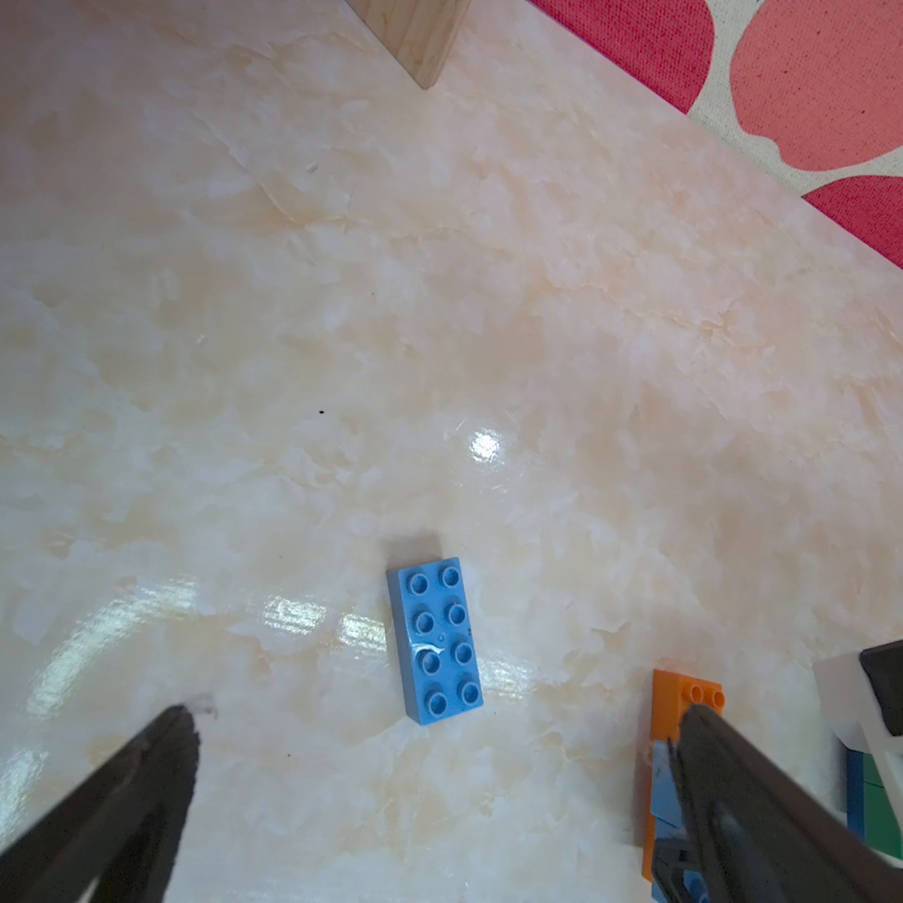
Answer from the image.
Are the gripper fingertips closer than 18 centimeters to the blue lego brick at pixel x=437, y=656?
yes

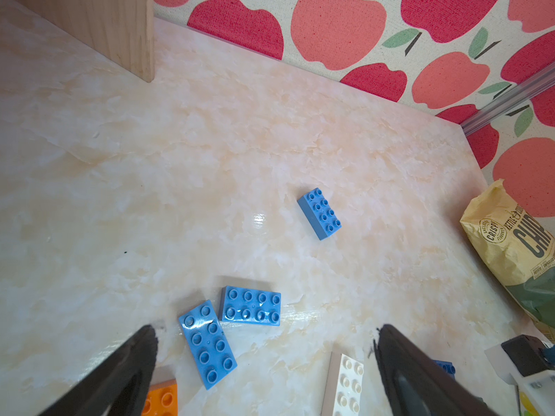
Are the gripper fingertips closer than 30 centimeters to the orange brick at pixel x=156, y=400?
yes

